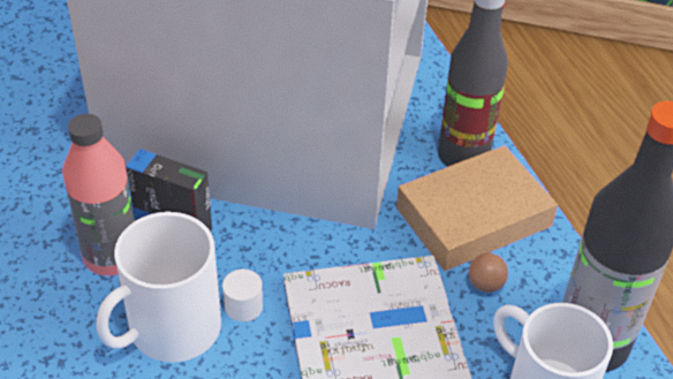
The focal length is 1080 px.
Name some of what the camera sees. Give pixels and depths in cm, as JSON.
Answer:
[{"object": "box", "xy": [167, 188], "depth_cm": 107.0}, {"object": "mug", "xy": [167, 309], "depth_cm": 96.0}, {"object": "ball", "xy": [488, 272], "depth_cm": 106.0}, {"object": "bottle", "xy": [96, 194], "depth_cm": 100.1}]

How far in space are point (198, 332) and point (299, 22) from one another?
0.984 ft

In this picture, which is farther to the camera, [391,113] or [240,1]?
[391,113]

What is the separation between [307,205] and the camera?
1.138m

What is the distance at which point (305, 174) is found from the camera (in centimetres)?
110.4

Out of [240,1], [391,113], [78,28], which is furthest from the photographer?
[391,113]

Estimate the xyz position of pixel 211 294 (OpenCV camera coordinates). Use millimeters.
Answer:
(-115, 96, 988)

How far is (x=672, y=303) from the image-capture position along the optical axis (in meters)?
1.929

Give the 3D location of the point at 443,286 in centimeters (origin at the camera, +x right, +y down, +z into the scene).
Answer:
(10.7, 9.7, 107.8)

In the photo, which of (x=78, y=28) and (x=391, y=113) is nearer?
(x=78, y=28)

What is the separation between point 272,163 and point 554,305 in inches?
12.69

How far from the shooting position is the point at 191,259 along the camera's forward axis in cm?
103.7

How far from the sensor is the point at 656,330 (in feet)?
6.195

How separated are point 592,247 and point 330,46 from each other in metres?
0.291

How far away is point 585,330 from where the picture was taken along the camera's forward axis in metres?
0.977

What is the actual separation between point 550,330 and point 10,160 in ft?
2.018

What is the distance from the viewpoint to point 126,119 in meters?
1.104

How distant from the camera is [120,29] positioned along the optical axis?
1.017 m
